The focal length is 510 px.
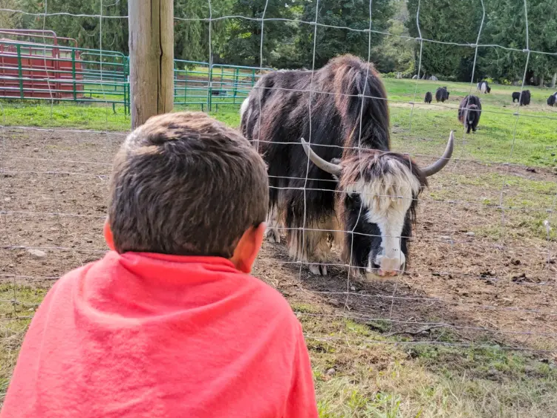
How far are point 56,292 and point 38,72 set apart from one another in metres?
15.9

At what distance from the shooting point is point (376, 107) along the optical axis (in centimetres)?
418

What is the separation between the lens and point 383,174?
357 cm

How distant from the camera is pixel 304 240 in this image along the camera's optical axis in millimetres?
4904

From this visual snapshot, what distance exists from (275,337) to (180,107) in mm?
15278

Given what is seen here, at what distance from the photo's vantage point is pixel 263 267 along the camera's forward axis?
4.68m

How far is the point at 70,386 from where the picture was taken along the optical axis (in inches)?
39.3

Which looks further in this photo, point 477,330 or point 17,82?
point 17,82

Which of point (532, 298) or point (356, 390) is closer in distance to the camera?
point (356, 390)

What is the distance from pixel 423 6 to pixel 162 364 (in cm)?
511

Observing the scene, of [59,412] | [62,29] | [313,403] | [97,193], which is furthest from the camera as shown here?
[62,29]

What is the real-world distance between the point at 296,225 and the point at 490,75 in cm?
416

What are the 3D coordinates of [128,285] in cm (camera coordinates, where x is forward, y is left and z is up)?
(109, 32, -16)

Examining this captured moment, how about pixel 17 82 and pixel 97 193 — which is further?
pixel 17 82

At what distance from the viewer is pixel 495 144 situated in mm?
12703

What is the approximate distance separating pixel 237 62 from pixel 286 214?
1332 centimetres

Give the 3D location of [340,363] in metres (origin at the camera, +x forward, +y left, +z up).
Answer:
(3.09, -0.37, -0.93)

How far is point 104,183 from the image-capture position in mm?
6707

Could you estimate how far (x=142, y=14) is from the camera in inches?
94.2

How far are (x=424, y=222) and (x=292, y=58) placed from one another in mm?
3115

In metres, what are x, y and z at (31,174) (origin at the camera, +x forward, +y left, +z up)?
(6.68, 3.21, 0.44)

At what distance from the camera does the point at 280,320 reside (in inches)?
45.9

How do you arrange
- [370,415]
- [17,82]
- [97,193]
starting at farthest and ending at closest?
[17,82]
[97,193]
[370,415]
